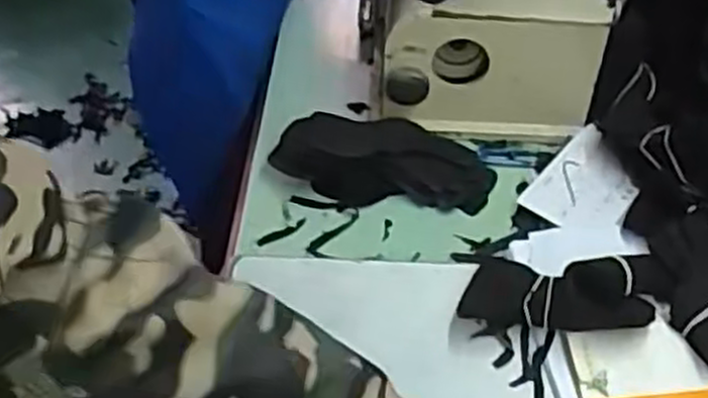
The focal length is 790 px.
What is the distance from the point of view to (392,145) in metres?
0.814

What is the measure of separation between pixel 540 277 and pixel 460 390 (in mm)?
130

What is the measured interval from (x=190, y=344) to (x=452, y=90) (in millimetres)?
496

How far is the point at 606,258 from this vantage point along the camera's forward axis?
2.234 feet

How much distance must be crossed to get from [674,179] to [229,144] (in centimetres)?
57.6

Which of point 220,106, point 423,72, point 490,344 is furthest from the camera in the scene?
point 220,106

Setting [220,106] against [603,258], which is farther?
[220,106]

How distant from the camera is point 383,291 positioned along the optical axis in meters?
0.731

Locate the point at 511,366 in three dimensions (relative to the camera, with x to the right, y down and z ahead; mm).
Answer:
(137, 145, 664)

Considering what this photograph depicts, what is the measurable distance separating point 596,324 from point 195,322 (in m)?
0.372

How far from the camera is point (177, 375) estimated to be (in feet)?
1.468

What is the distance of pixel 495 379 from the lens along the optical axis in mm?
658

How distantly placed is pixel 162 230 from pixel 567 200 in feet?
1.489

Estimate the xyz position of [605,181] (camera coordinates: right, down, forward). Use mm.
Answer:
(263, -18, 811)

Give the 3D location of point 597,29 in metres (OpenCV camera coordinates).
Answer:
(0.242, -0.165, 0.786)

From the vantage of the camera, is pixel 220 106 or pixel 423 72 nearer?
pixel 423 72

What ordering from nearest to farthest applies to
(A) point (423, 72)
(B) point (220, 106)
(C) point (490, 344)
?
1. (C) point (490, 344)
2. (A) point (423, 72)
3. (B) point (220, 106)

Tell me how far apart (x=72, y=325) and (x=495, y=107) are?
0.557 m

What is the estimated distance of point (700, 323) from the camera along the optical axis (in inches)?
25.70

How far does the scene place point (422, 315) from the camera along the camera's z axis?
0.708 metres

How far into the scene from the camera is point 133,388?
452 mm

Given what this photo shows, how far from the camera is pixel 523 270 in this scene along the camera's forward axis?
2.349ft
